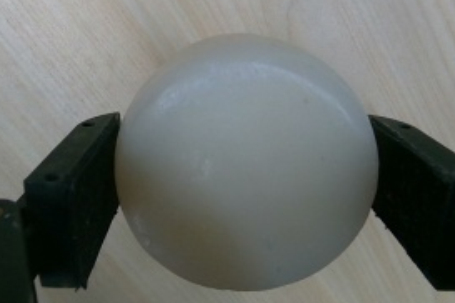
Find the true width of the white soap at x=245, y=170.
6 cm

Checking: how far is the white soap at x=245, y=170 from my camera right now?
7 cm

